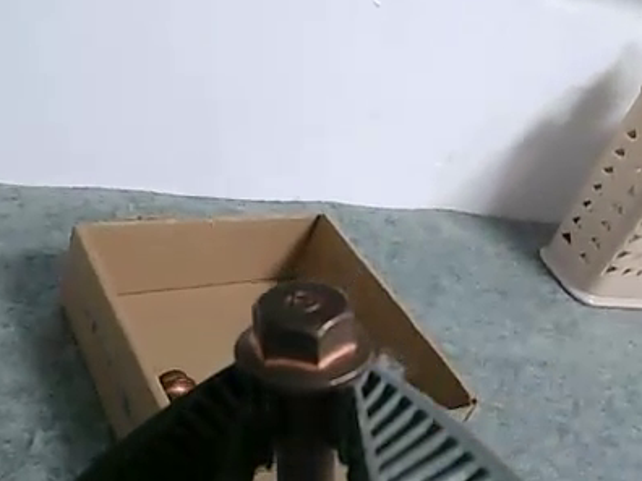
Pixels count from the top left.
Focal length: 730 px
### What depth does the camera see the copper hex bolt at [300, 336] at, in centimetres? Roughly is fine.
11 cm

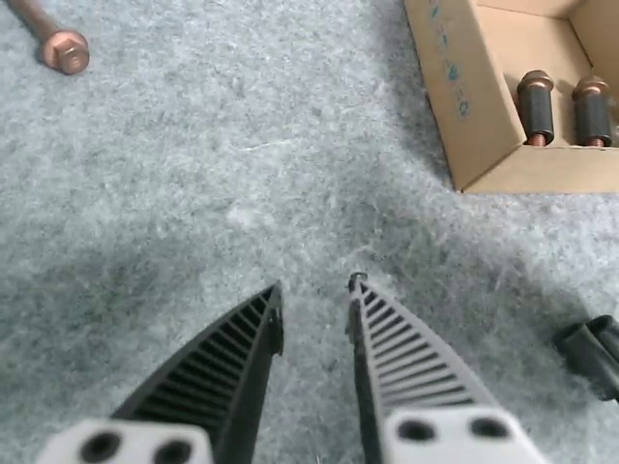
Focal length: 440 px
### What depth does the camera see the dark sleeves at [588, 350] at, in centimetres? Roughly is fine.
21 cm

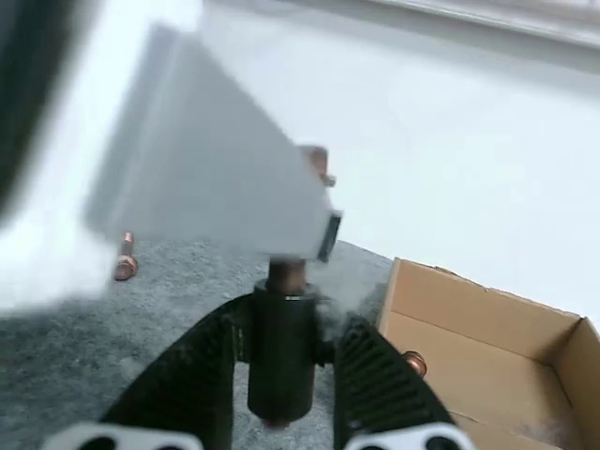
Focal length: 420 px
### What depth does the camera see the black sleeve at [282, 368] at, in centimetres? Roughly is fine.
11 cm

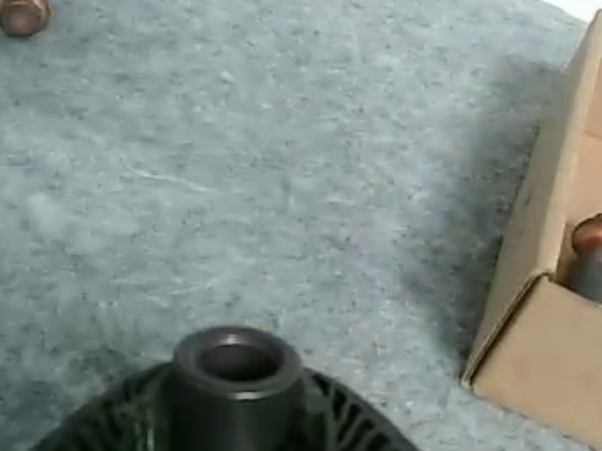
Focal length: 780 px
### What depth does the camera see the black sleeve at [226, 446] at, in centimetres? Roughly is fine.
11 cm

